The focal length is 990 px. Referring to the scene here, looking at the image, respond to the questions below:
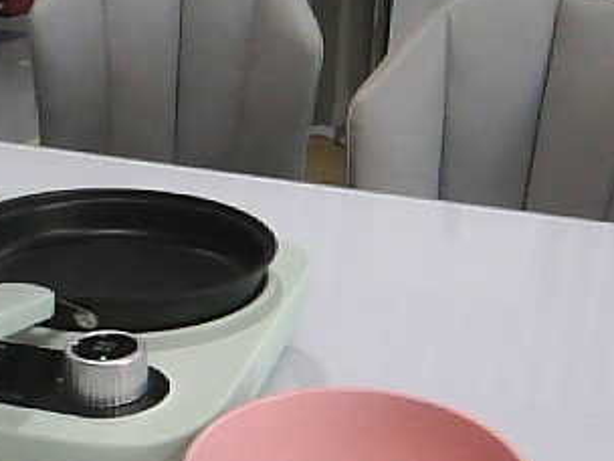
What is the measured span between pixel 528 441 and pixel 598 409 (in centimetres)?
6.4

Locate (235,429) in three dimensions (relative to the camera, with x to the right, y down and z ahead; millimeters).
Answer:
(-29, 79, 396)

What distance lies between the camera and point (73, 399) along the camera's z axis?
40.6 cm

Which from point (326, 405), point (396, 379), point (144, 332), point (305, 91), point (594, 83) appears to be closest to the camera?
point (326, 405)

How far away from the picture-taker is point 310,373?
0.57 meters

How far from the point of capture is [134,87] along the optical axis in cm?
180.0

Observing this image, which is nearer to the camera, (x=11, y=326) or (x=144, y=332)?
(x=11, y=326)

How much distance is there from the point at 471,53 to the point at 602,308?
69.4 cm

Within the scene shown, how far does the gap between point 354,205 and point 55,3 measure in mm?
1006

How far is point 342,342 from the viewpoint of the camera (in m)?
0.61

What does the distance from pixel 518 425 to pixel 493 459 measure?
140mm

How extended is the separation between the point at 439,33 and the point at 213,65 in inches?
23.13

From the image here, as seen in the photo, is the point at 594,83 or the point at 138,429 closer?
the point at 138,429

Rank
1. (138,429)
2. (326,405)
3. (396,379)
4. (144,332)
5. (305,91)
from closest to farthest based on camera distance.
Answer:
(138,429) < (326,405) < (144,332) < (396,379) < (305,91)

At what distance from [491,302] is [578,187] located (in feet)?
2.15

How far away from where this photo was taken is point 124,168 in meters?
0.93

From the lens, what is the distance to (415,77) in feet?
4.29

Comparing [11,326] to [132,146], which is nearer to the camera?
[11,326]

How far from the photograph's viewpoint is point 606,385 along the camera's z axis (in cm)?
57.9

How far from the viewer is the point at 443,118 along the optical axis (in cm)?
132.6

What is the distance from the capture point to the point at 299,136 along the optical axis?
174.2cm

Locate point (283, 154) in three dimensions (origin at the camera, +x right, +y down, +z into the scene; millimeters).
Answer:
(-40, -131, 1760)

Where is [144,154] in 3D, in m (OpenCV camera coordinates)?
(-0.290, -0.134, 1.834)
